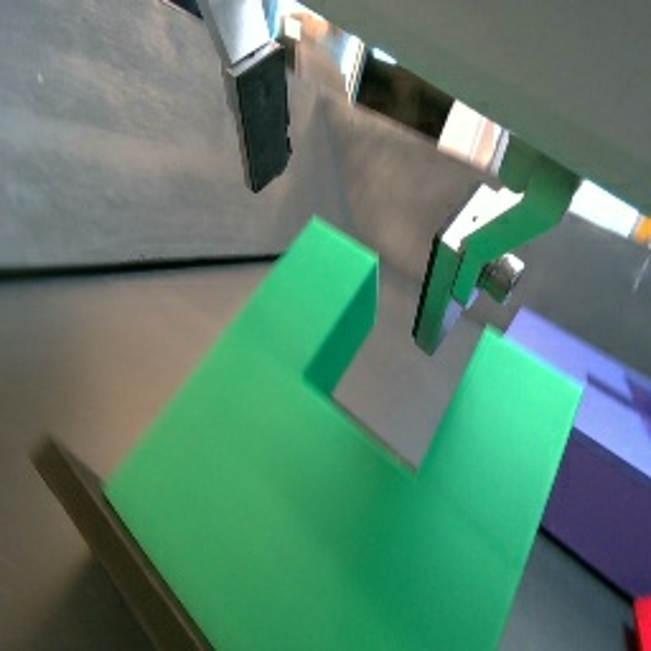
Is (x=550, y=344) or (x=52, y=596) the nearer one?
(x=52, y=596)

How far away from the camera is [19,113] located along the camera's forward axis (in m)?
0.247

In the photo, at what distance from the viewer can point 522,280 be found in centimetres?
50.1

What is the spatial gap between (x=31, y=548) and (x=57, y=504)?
1.5cm

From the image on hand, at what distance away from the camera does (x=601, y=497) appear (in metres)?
0.214

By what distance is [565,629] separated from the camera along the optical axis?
18.2 centimetres

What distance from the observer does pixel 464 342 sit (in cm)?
46.6

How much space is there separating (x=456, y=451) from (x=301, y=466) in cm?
4.3

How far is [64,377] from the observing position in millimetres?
186

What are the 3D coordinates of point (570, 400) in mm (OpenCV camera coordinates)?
(72, 16, 113)

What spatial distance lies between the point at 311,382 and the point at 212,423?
33mm

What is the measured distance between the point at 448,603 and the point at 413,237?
49.8cm

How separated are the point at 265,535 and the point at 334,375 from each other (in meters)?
0.053

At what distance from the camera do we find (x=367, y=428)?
251mm

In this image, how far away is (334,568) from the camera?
98 mm

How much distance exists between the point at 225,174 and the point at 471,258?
325 mm

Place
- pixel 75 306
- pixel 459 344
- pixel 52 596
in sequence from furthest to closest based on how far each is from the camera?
pixel 459 344
pixel 75 306
pixel 52 596

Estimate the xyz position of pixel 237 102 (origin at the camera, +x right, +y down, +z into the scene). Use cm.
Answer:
(-2.7, -5.6, 13.2)

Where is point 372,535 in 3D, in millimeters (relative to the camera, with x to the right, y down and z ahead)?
(14, 40, 100)

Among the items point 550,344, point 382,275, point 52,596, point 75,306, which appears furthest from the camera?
point 382,275

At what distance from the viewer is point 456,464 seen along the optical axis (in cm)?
10.6

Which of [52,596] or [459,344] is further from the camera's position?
[459,344]

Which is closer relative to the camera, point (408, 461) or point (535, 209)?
point (535, 209)
